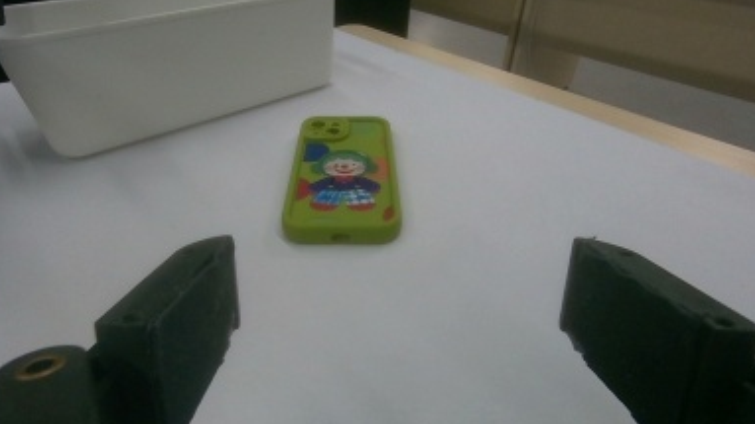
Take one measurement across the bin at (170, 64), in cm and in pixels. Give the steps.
Physical size ~ 26.2 cm
Edge pixels: (8, 75), (330, 75)
Apparent size = 330 - 8 = 322 px
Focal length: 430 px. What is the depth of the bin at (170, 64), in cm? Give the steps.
Depth = focal length * physical size / apparent size = 430 * 26.2 / 322 = 35.0 cm
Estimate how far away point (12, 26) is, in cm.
34.4
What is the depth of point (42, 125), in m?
0.317
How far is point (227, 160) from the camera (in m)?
0.342
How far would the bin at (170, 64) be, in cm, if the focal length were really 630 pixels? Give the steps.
Depth = focal length * physical size / apparent size = 630 * 26.2 / 322 = 51.3 cm
